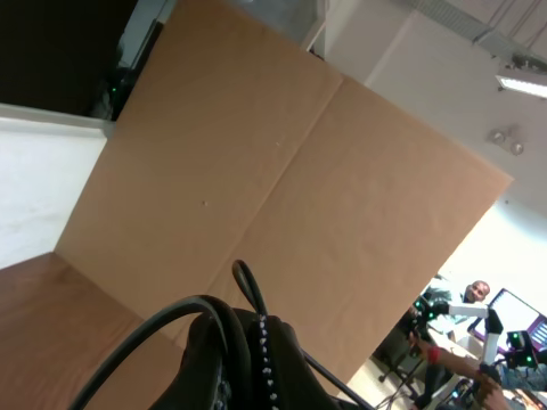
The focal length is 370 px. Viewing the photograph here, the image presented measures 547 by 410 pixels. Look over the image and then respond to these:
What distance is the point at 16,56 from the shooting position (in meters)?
0.673

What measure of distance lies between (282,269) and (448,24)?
3.193 metres

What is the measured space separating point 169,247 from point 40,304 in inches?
12.20

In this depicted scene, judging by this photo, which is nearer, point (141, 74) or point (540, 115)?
point (141, 74)

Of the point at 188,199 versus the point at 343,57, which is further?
the point at 343,57

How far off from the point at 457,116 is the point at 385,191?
3121 mm

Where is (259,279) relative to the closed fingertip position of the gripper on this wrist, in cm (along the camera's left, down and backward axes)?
(2.8, 14.5, -79.1)

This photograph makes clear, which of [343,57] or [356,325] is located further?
[343,57]

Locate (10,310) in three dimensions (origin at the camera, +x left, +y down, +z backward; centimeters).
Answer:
(54.5, 21.9, -72.4)

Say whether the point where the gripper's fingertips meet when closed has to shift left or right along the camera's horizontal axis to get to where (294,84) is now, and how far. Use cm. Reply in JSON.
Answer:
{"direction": "right", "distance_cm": 5.2}

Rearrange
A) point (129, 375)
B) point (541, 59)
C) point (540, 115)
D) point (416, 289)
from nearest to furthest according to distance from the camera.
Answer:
1. point (129, 375)
2. point (416, 289)
3. point (541, 59)
4. point (540, 115)

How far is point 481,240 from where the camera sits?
142.65 inches

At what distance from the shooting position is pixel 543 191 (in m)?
3.476

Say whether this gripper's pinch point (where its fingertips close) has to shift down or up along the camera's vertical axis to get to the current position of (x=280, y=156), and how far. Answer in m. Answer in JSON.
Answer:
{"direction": "up", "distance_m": 0.142}

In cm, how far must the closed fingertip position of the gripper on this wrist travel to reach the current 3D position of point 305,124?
75.6

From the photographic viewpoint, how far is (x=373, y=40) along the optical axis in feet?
10.635

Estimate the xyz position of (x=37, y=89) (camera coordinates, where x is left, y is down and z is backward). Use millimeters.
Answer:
(509, -249, -756)

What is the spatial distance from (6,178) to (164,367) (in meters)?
0.538

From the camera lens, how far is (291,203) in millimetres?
849

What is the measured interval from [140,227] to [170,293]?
0.184m

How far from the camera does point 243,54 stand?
81.0cm

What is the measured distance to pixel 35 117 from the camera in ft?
2.182

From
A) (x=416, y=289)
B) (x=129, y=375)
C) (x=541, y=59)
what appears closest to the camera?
(x=129, y=375)

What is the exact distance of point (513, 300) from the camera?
2449 millimetres

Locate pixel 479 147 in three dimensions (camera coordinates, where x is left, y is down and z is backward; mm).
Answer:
(-1869, -525, -3504)

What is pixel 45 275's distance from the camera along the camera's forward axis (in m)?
0.877
